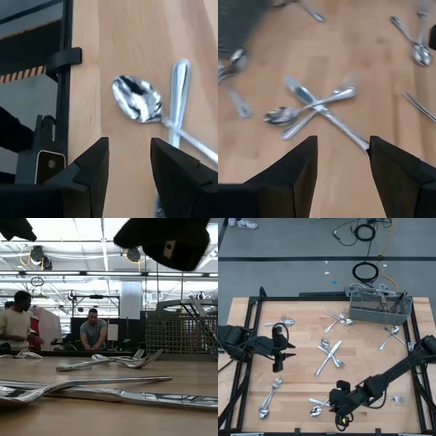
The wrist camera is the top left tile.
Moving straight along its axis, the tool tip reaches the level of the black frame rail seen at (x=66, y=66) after 18.6 centimetres.
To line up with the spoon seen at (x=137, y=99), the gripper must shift right.
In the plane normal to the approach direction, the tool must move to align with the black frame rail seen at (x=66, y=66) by 7.6 centimetres to the left and 1.6 centimetres up.
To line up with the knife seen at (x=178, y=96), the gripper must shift right.
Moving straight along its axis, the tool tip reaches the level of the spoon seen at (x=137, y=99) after 10.0 centimetres.
